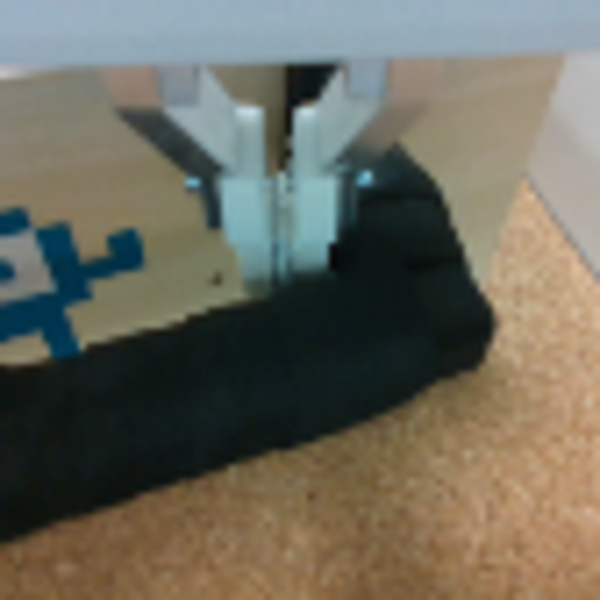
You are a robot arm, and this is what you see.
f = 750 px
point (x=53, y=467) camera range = 0.17 metres.
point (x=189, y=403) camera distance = 0.17 metres.
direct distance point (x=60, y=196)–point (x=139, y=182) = 0.02 metres.
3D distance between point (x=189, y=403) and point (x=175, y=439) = 0.01 metres.
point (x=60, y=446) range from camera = 0.17 metres.
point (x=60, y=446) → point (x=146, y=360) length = 0.03 metres.
